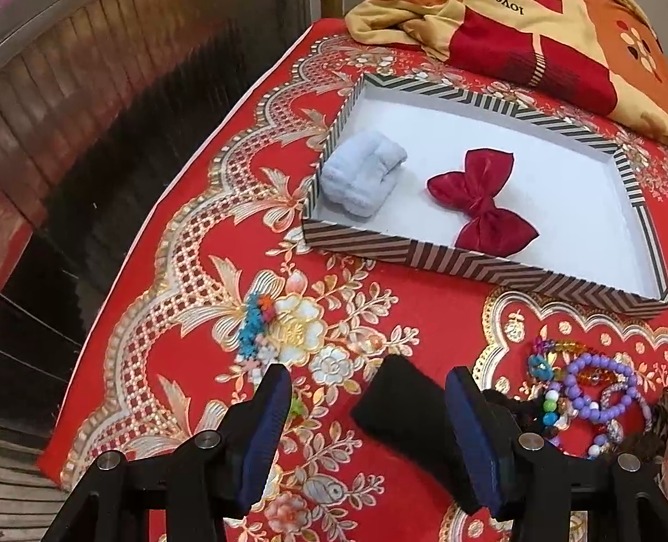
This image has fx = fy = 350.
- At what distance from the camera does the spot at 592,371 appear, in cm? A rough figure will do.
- The spot at 592,371 sits about 21 cm away.
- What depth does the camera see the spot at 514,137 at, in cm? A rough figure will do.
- It's about 35 cm away.
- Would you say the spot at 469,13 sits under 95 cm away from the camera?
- Yep
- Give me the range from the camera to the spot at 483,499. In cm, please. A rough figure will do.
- Depth: 7 cm.
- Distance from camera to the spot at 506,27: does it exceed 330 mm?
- Yep
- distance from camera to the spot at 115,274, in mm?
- It's roughly 397 mm from the lens.
